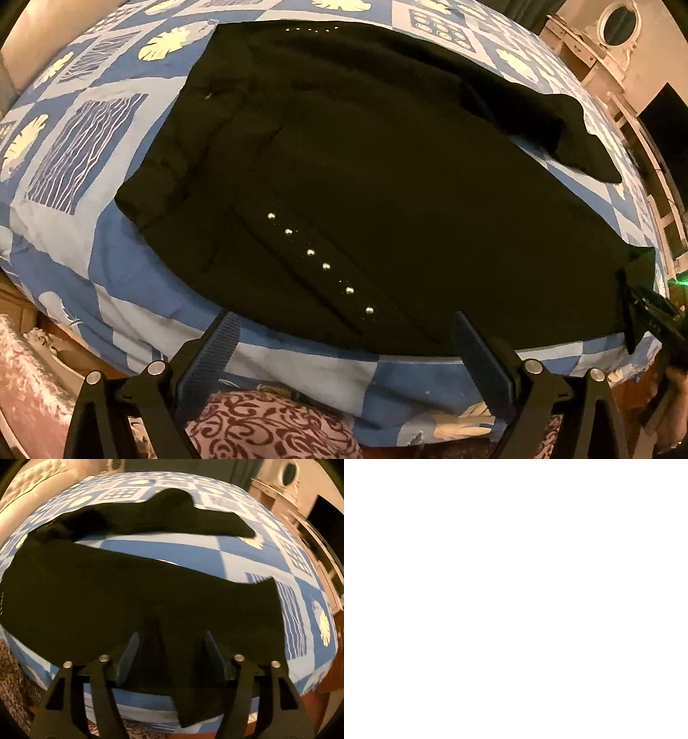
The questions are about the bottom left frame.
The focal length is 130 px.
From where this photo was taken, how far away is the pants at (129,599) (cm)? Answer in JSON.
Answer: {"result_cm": 15.6}
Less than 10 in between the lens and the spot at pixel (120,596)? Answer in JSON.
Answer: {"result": true}
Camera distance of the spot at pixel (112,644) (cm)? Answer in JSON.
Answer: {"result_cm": 12.6}
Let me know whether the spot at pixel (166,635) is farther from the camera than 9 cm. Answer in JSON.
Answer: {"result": true}
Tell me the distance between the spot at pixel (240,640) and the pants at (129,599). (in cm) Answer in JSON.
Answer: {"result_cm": 14.1}
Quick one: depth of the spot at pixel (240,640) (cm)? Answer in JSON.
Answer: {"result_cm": 13.5}
